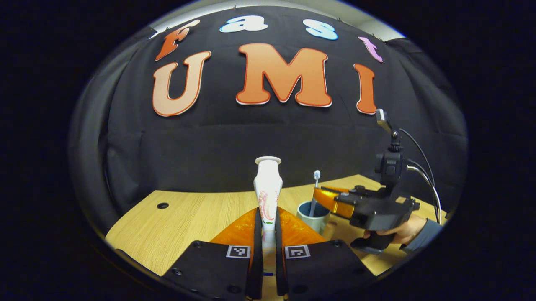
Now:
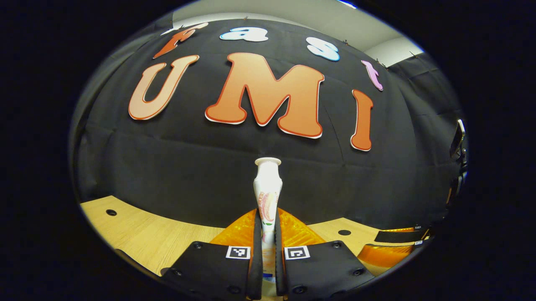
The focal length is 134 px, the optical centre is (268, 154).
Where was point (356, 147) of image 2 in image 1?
[362, 111]
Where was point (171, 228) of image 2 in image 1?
[223, 197]
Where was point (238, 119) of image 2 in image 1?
[264, 100]
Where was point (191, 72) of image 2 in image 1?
[209, 67]
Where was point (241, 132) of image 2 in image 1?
[268, 109]
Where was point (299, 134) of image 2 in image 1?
[313, 105]
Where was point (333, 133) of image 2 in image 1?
[341, 101]
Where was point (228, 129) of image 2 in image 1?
[258, 108]
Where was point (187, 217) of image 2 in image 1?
[235, 184]
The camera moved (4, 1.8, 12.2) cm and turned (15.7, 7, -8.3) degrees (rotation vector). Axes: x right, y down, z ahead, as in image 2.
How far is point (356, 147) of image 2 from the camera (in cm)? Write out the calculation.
Match in image 1: (362, 111)
Lens distortion: too large to triangulate
Depth ≈ 50.2 cm
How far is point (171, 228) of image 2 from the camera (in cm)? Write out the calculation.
Match in image 1: (223, 197)
Lens distortion: too large to triangulate
Depth ≈ 28.5 cm
